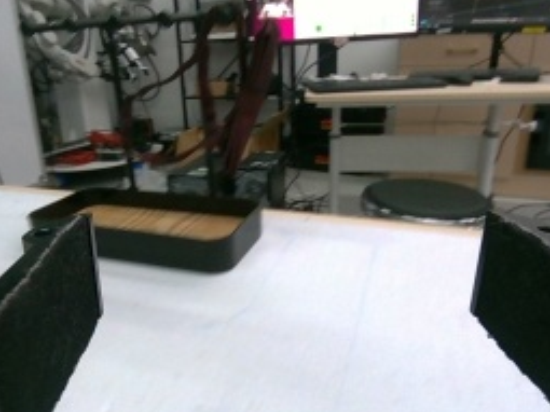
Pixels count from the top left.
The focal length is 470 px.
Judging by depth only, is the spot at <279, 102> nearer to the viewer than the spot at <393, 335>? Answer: no
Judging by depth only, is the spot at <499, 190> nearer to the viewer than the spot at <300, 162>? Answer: yes
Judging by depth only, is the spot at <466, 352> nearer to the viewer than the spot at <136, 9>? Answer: yes
